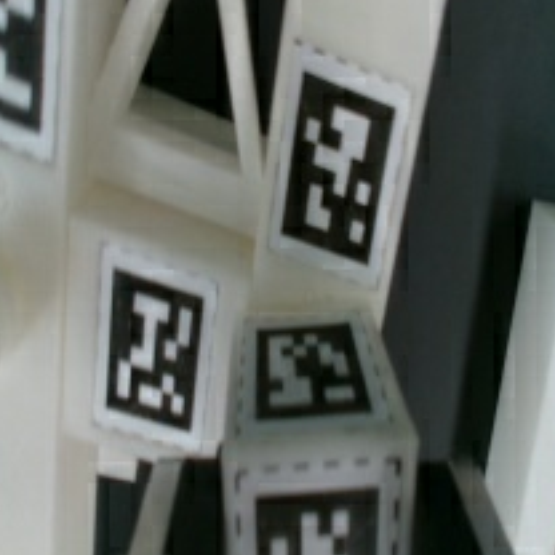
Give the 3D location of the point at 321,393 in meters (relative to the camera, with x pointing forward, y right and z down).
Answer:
(0.071, 0.007, 0.011)

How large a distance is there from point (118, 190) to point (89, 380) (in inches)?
1.02

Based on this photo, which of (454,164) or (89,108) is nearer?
(89,108)

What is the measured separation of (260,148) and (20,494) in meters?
0.07

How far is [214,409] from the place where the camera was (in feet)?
0.33

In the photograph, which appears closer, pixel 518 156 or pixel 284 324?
pixel 284 324

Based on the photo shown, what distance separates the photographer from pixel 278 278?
3.75 inches

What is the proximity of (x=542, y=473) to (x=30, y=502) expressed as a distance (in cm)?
19.8

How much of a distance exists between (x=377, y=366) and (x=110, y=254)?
2.32 inches

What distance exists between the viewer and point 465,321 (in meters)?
0.20

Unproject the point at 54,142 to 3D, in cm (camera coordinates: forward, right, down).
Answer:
(8.8, -4.6, -1.6)

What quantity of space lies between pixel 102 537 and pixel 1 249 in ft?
0.53

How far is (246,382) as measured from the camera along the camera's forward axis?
0.07 m

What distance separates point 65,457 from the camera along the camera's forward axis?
0.350 ft

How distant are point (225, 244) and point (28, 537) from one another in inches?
2.55

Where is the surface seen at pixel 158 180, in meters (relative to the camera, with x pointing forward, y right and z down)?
(0.099, -0.028, -0.013)

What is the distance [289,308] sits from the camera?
9.7cm

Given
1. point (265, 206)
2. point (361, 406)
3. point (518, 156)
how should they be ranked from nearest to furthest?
point (361, 406) < point (265, 206) < point (518, 156)

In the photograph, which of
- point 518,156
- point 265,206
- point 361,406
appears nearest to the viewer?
point 361,406

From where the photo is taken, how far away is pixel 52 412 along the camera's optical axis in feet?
0.33

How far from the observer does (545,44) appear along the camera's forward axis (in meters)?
0.18

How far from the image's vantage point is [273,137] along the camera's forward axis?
89 mm

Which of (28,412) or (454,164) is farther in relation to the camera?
(454,164)
